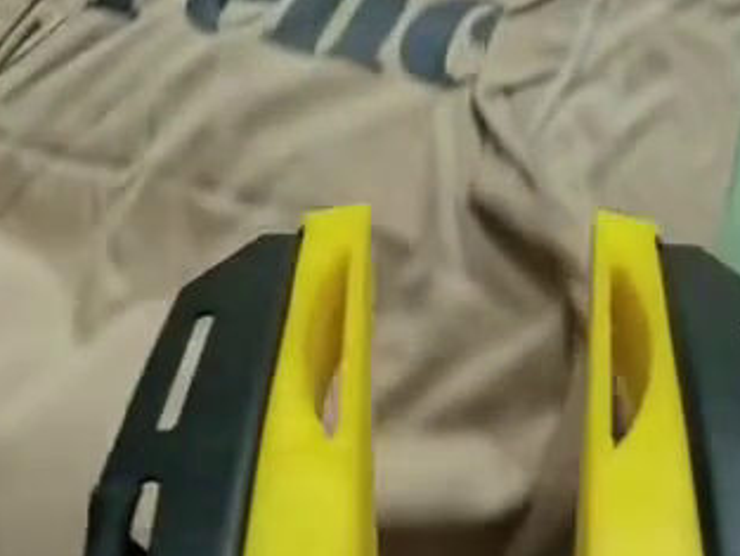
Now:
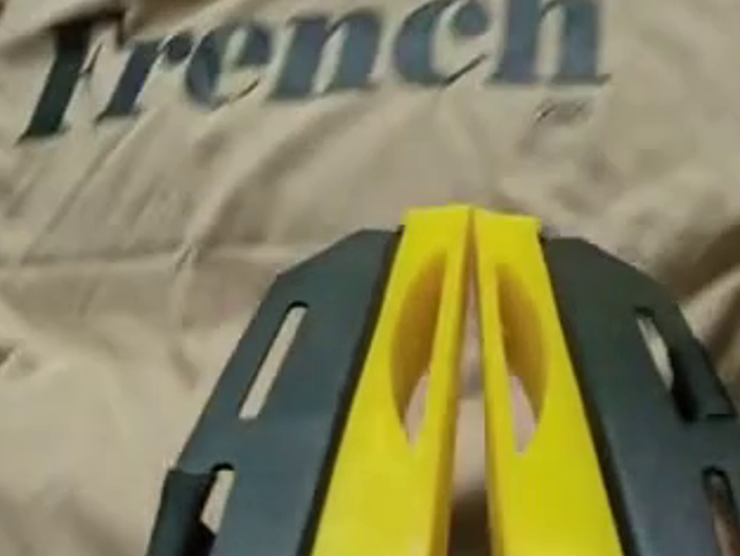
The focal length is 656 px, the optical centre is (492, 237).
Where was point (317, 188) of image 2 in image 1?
[289, 151]
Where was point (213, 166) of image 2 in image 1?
[190, 92]
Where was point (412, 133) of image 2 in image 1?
[402, 125]
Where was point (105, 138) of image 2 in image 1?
[92, 27]
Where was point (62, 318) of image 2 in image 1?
out of view
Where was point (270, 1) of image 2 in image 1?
out of view
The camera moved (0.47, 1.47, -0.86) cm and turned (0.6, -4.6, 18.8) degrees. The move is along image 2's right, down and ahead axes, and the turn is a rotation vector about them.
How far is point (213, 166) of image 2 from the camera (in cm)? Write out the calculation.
Match in image 1: (190, 92)
Lens distortion: too large to triangulate
Depth ≈ 32.3 cm
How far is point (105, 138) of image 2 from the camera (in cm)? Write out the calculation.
Match in image 1: (92, 27)
Lens distortion: too large to triangulate
Depth ≈ 34.6 cm
